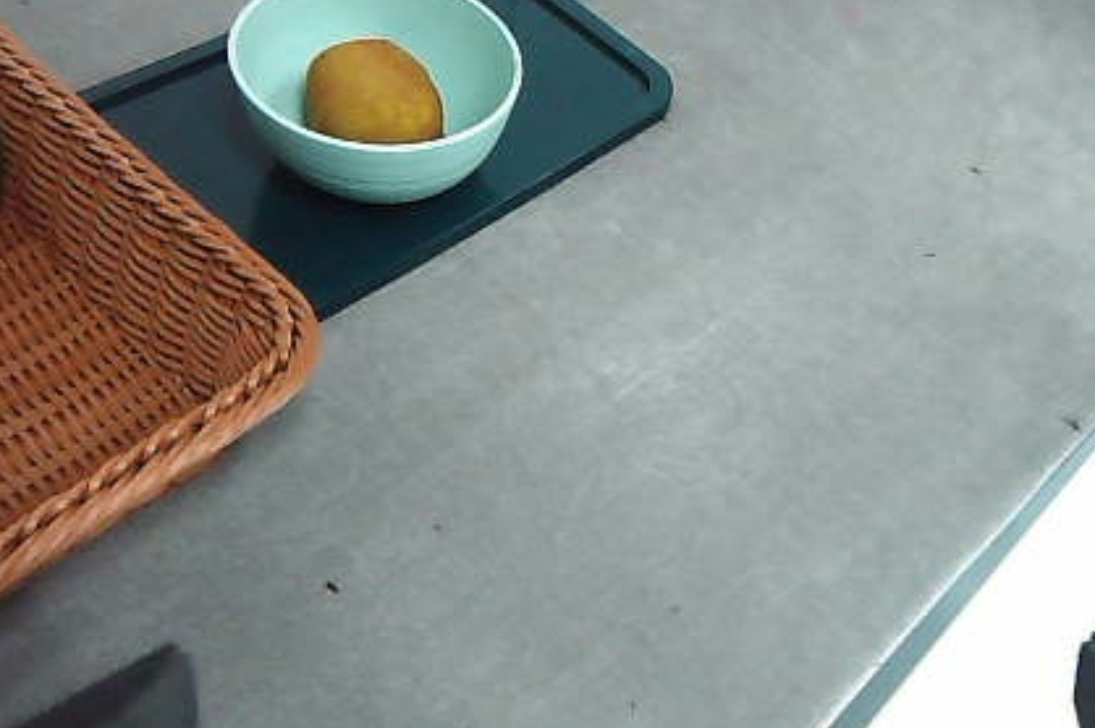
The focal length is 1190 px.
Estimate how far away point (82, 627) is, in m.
0.39
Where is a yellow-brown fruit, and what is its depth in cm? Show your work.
Position in the image: (373, 87)
Edge pixels: (305, 90), (438, 90)
Size in the image = 438 − 305 = 133 px
Physical size ≈ 5.6 cm
Distance from the camera = focal length × physical size ÷ size in the image = 1190 × 5.6 ÷ 133 = 50.1 cm
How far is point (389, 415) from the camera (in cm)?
46.2
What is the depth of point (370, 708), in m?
0.39
